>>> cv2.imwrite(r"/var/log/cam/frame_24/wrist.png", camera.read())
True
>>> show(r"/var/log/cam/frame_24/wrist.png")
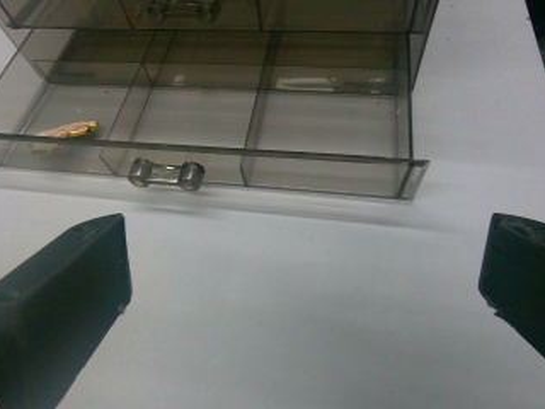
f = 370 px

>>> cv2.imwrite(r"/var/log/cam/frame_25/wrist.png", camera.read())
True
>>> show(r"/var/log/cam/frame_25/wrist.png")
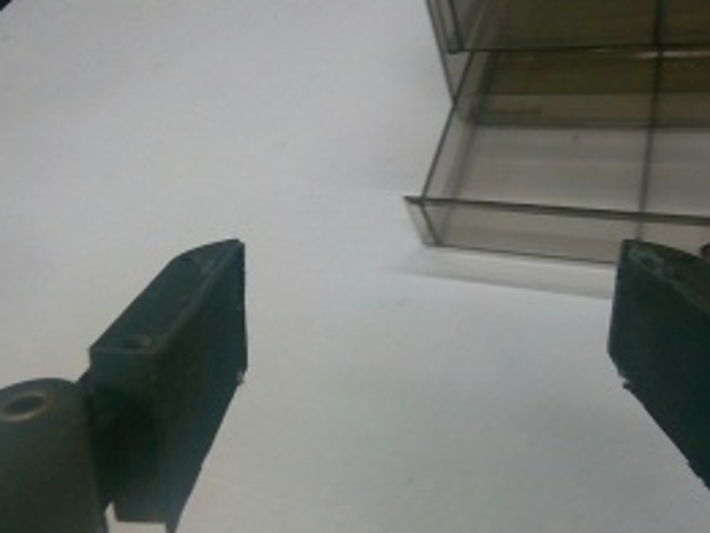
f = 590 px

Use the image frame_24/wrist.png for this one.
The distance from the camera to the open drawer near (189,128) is 21 cm.
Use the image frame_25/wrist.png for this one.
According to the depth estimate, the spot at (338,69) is 33 cm from the camera.
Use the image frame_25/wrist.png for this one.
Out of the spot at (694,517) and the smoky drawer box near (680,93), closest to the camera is the spot at (694,517).
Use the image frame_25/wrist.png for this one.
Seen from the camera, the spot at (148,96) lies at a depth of 38 cm.
